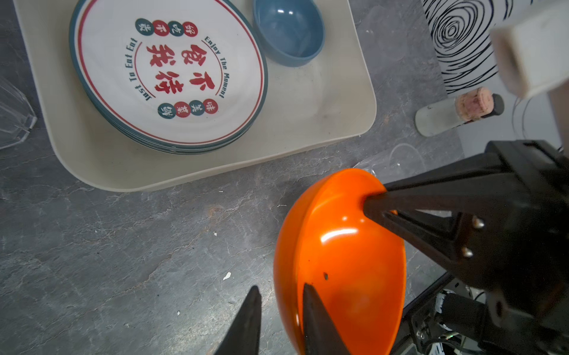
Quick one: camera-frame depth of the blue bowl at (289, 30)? I'd say 33.0 centimeters.
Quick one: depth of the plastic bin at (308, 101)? I'd say 34.0 centimeters.
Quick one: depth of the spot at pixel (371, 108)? I'd say 30.0 centimeters.
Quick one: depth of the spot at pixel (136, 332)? I'd say 22.0 centimeters.
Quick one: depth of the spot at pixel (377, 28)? I'd say 44.1 centimeters.
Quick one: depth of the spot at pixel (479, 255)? I'd say 11.4 centimeters.
